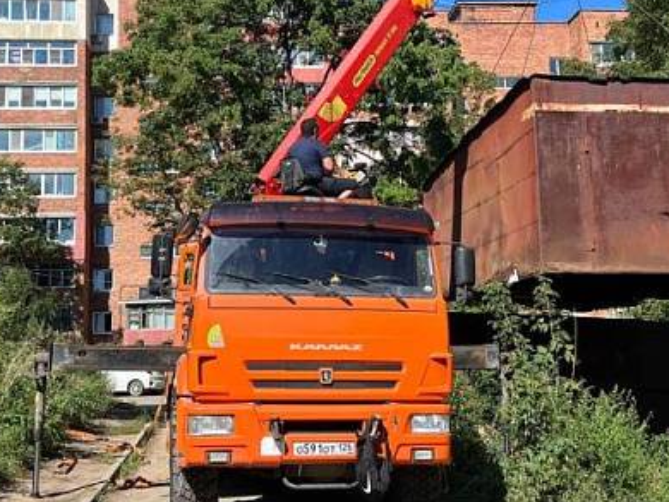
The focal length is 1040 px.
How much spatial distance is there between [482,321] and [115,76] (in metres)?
17.9

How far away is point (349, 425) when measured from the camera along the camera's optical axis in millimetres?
8827

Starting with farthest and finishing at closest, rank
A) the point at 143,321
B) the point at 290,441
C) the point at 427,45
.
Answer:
the point at 143,321 > the point at 427,45 > the point at 290,441

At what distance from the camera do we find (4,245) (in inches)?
1923

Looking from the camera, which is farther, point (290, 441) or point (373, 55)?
point (373, 55)

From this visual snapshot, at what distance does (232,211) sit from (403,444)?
2574 mm

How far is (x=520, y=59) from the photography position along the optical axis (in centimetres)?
6261

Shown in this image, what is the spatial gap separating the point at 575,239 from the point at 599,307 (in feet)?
20.5

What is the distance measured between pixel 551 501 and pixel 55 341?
5.61 meters

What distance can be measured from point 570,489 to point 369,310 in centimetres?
309

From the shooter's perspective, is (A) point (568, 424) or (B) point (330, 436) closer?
(B) point (330, 436)

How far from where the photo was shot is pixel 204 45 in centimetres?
2704

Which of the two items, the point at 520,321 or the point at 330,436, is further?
the point at 520,321

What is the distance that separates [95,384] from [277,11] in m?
11.0

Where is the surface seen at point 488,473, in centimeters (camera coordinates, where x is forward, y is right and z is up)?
(1120, 166, -240)

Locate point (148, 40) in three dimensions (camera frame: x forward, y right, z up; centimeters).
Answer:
(2878, -517, 587)

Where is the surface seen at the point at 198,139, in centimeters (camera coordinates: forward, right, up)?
(2783, -366, 300)

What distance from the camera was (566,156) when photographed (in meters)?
10.4

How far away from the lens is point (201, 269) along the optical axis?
9201 mm

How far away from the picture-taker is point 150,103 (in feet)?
96.6

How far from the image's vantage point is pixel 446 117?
27.8 m

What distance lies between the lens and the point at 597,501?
10.0 m

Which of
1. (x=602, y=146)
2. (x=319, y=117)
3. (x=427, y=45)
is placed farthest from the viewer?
(x=427, y=45)
